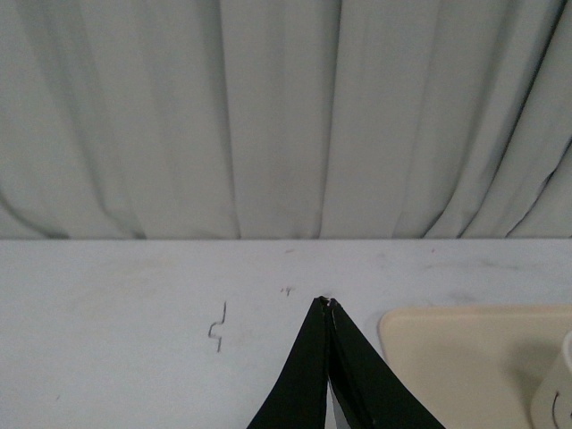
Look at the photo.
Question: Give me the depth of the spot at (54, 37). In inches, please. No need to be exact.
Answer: 14

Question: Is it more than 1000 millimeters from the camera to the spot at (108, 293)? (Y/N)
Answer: N

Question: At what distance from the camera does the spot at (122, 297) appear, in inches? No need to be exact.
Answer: 17

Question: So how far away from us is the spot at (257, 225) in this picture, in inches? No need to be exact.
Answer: 20

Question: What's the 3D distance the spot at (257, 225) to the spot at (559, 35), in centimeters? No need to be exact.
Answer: 40

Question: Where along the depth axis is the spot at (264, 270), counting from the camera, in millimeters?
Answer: 479

